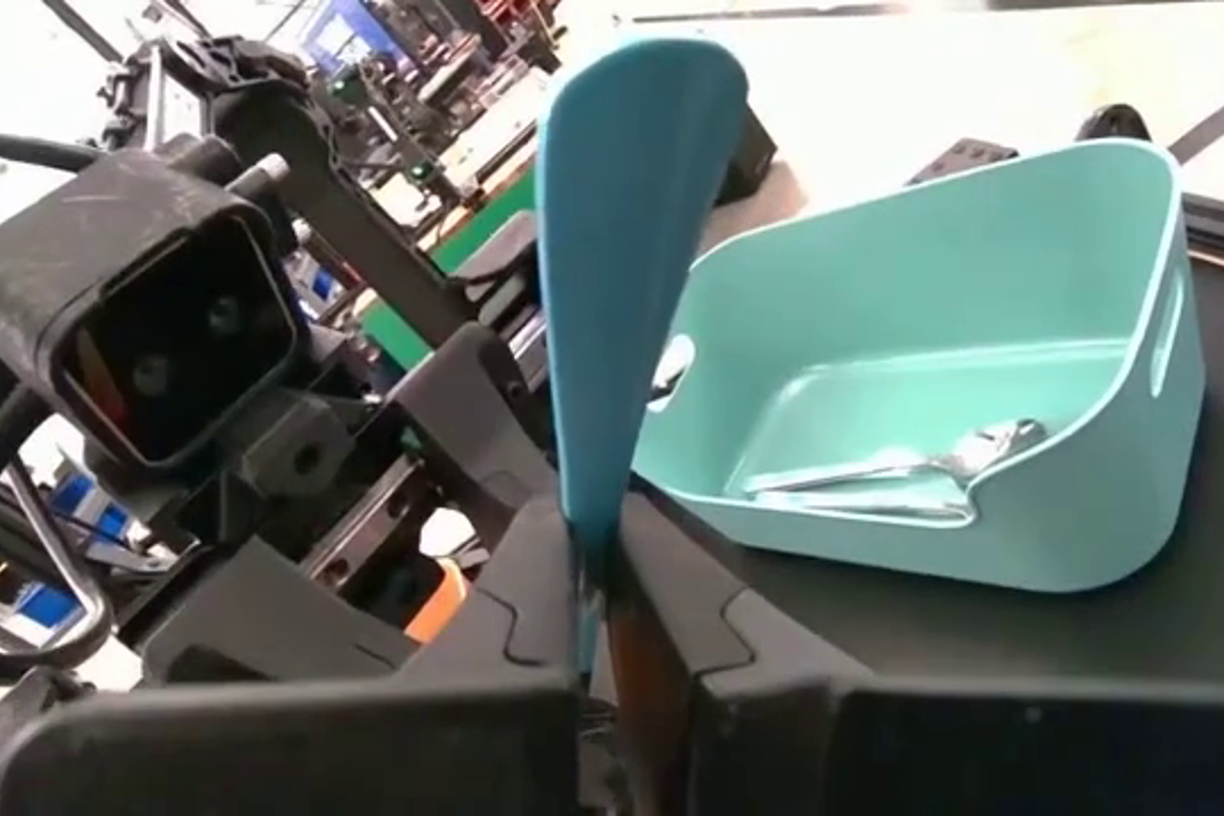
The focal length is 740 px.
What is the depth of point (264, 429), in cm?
15.2
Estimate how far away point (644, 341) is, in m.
0.076
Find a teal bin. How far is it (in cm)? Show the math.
Pixel: (1073, 341)
Opposite edges: (896, 570), (957, 174)
Apparent span = √((957 − 896)² + (570 − 174)²) = 401 px
Actual span ≈ 20.9 cm
Distance = focal length × actual span ÷ apparent span = 740 × 20.9 ÷ 401 = 38.6 cm
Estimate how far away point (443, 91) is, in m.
2.625
